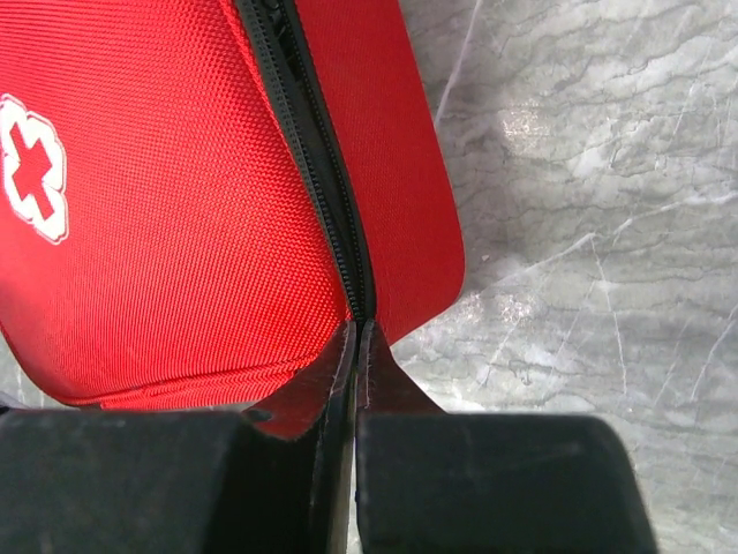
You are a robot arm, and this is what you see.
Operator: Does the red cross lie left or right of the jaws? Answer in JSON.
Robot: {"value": "left"}
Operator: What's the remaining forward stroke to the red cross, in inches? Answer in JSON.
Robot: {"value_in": 2.6}
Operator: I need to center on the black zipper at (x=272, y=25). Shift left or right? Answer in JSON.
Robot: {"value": "left"}
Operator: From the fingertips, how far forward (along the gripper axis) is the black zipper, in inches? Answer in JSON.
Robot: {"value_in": 1.8}
